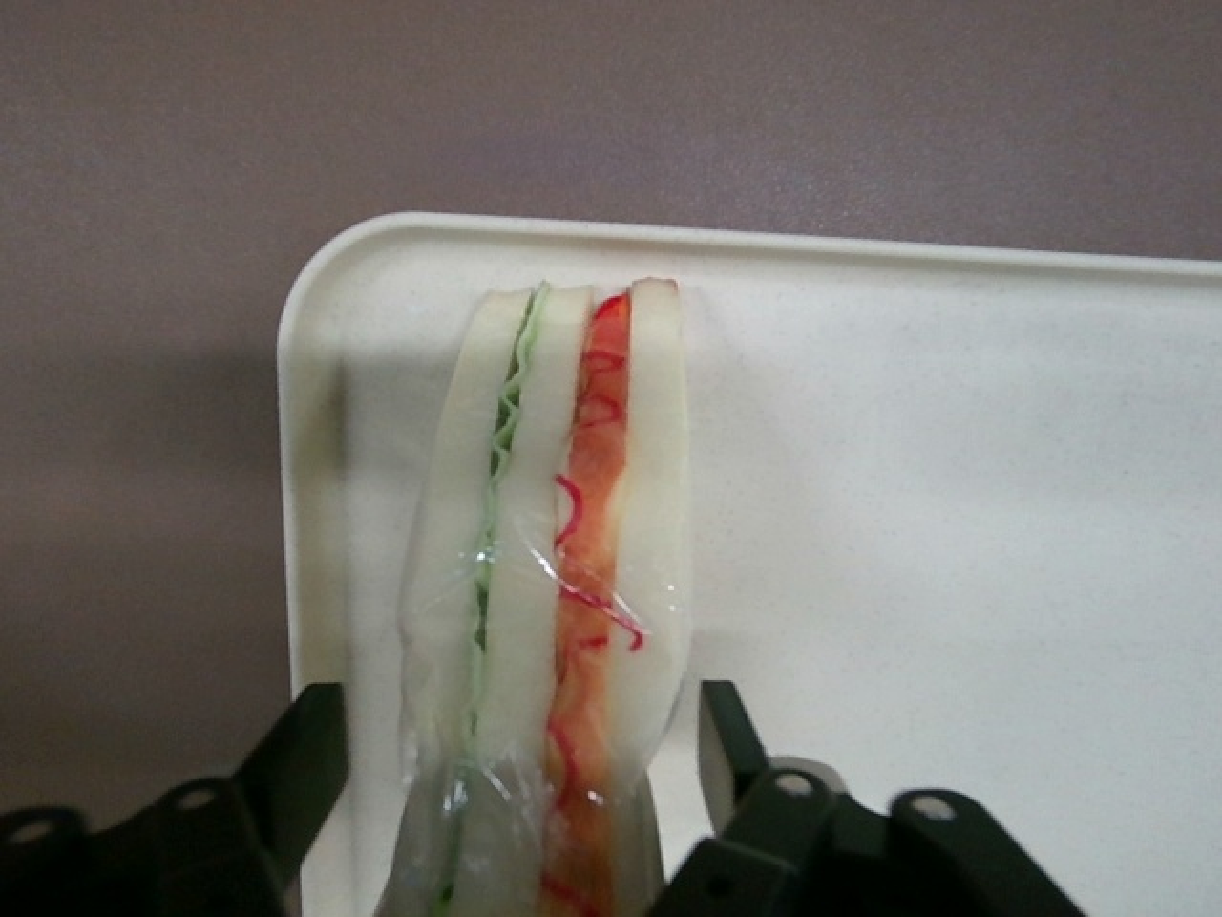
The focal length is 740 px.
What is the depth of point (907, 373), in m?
0.192
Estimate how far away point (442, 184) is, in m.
0.185
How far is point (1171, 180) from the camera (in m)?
0.184
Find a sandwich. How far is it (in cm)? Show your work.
Position in the image: (545, 610)
Edges: (405, 588), (691, 610)
Span in the image = sqrt((691 - 405)**2 + (610 - 588)**2) = 287 px
True span ~ 5.5 cm
Depth = focal length * true span / span in the image = 740 * 5.5 / 287 = 14.2 cm
